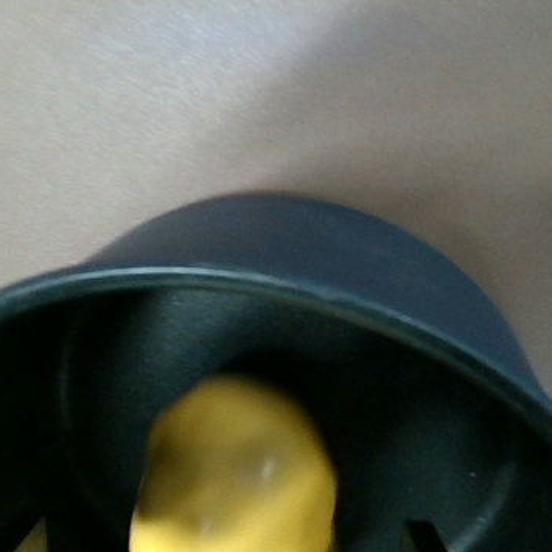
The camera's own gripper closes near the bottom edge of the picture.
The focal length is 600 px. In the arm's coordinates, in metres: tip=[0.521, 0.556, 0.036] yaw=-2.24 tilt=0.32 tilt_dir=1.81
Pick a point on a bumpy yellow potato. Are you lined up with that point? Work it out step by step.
Bumpy yellow potato: at (234, 540)
Spot straight below the gripper: (228, 532)
Error right in the image ≈ 0.005 m
Error up in the image ≈ 0.009 m
Image right, in the arm's axes = (cos(yaw), sin(yaw)) = (cos(-2.24), sin(-2.24)) = (-0.620, -0.784)
Image up, in the arm's axes = (-sin(yaw), cos(yaw)) = (0.784, -0.620)
Move = error right * image right + error up * image up = 0.005 * (-0.620, -0.784) + 0.009 * (0.784, -0.620) = (0.004, -0.009) m
Target = tip + move = (0.521, 0.556) + (0.004, -0.009) = (0.525, 0.547) m
Distance to move = sqrt(0.004^2 + (-0.009)^2) = 0.010 m
Lined up (within 0.02 m)? 0.010 < 0.02, so yes
